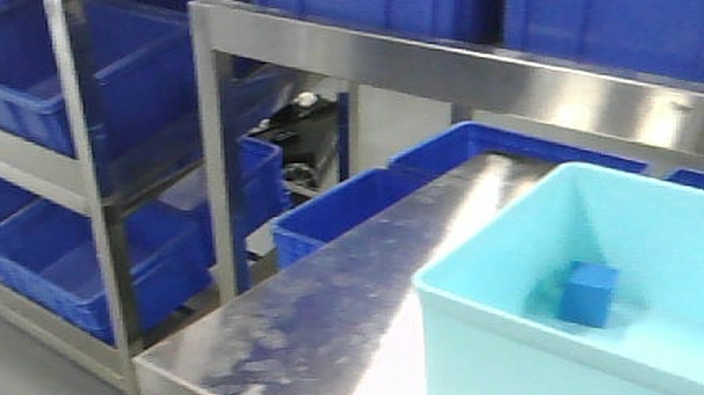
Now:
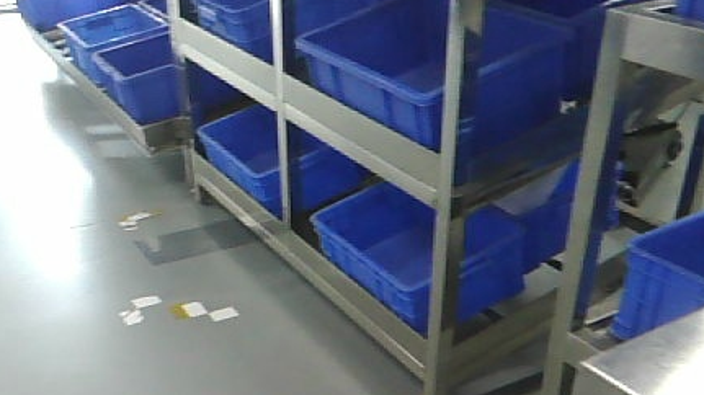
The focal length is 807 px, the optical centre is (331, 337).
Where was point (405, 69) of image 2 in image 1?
[40, 79]
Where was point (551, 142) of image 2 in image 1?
[194, 135]
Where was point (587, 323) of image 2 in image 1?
hidden
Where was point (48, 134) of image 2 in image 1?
out of view
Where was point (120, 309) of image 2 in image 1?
out of view
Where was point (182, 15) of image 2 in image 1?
out of view
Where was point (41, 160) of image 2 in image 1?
out of view
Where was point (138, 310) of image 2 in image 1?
out of view
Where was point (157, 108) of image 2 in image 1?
out of view
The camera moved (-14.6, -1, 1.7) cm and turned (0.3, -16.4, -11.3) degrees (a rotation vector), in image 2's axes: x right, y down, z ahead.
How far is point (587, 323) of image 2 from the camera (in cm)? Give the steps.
Match in image 1: hidden, so can't triangulate
Depth ≈ 131.0 cm
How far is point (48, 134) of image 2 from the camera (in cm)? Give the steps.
Match in image 1: out of view, so can't triangulate
Depth ≈ 308.5 cm
